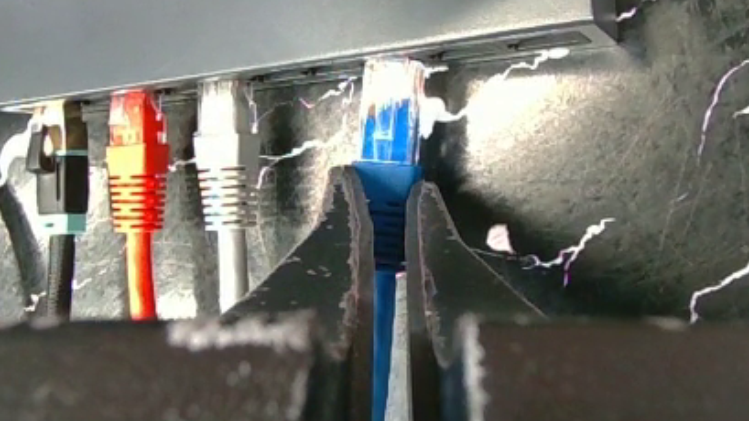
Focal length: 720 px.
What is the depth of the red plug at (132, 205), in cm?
17.7
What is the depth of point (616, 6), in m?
0.14
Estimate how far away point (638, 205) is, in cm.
13.7
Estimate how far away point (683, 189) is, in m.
0.13
